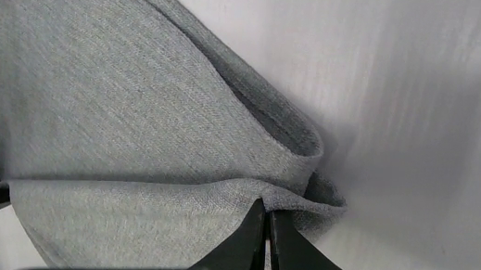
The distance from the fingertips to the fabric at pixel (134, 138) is 4 inches.
